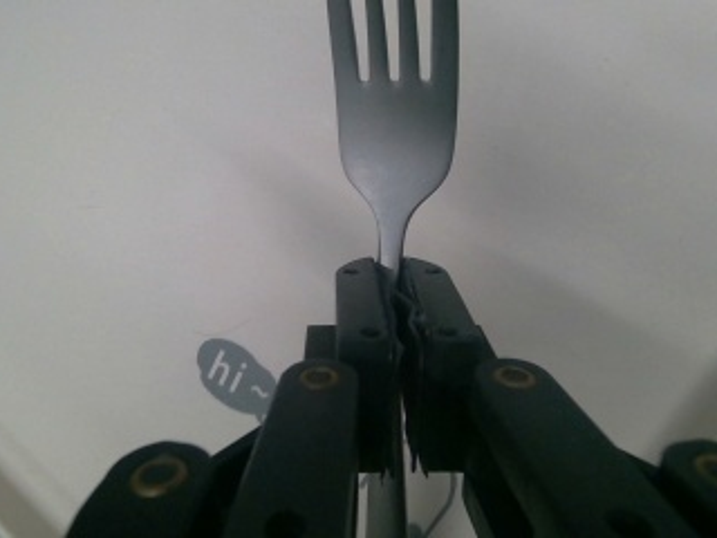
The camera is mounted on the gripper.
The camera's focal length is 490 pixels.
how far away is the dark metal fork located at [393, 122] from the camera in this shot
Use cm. 9.0
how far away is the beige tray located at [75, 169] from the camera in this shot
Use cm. 17.8
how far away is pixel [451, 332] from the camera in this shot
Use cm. 7.8
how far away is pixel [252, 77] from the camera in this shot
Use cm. 16.6
